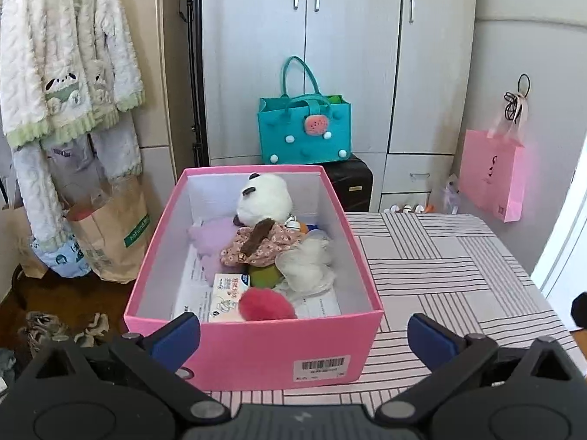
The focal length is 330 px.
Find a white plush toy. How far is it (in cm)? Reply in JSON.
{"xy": [263, 199], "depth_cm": 39.7}
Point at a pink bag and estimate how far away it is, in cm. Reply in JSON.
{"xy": [493, 161], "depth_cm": 96.5}
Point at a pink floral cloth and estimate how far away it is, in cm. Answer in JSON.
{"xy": [280, 238], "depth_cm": 37.3}
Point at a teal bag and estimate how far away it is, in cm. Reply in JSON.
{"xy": [307, 128], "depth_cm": 94.3}
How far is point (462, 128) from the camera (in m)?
1.226
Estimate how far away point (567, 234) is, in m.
0.769
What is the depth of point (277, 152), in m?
0.996
